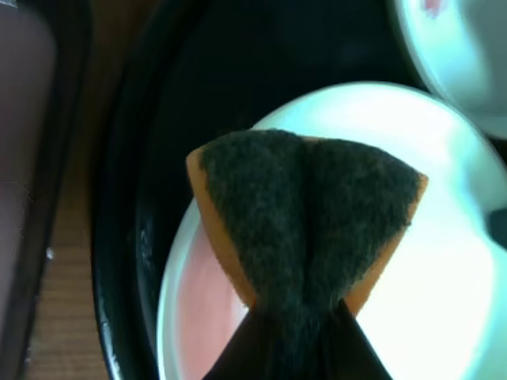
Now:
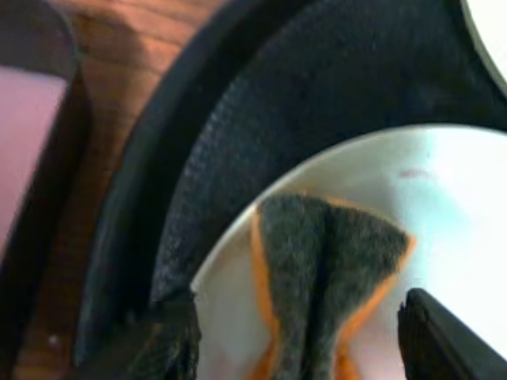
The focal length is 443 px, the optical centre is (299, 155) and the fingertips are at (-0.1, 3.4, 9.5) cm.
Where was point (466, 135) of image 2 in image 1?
[385, 92]
